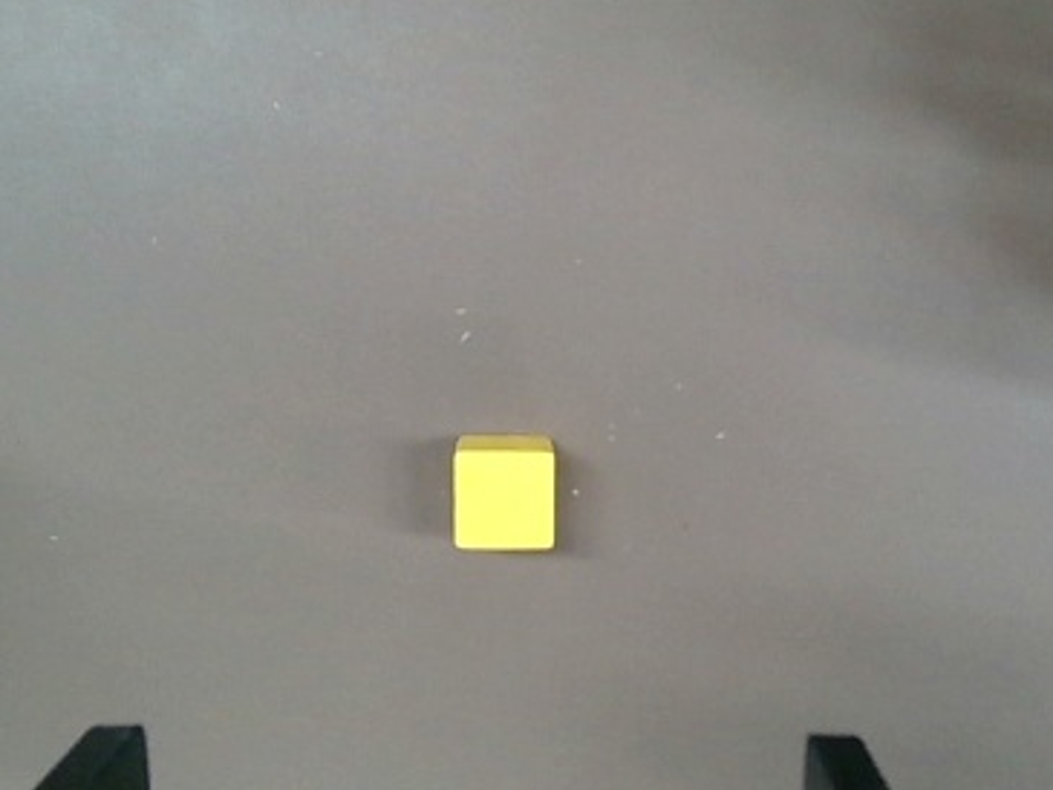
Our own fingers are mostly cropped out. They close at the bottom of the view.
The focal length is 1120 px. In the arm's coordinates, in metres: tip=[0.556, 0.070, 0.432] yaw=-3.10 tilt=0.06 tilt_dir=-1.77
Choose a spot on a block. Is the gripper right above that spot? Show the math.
Block: pixel (500, 468)
Going straight down, the gripper lands at: (522, 418)
Offset right in the image ≈ -0.010 m
Offset up in the image ≈ -0.019 m
Image right, in the arm's axes = (cos(yaw), sin(yaw)) = (cos(-3.10), sin(-3.10)) = (-0.999, -0.042)
Image up, in the arm's axes = (-sin(yaw), cos(yaw)) = (0.042, -0.999)
Move = offset right · image right + offset up · image up = -0.010 · (-0.999, -0.042) + (-0.019) · (0.042, -0.999) = (0.009, 0.019) m
New position = tip + move = (0.556, 0.070) + (0.009, 0.019) = (0.565, 0.089) m
Length of the move = √(0.009² + 0.019²) = 0.021 m
Lined up (within 0.02 m)? 0.021 ≥ 0.02, so no
